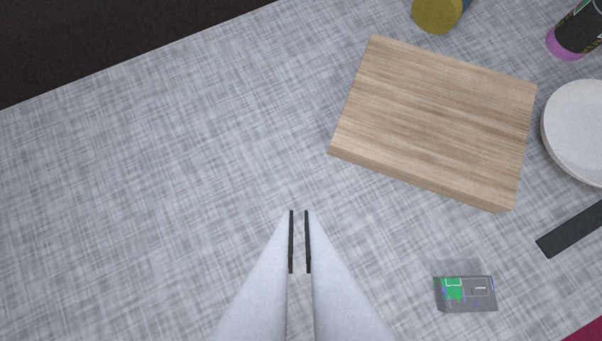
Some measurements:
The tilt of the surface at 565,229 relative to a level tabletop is 1°.
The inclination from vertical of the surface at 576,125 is 90°.
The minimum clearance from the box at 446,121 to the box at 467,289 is 68 millimetres.
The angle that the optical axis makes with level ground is 74°.
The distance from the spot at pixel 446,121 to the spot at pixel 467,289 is 174 millimetres.
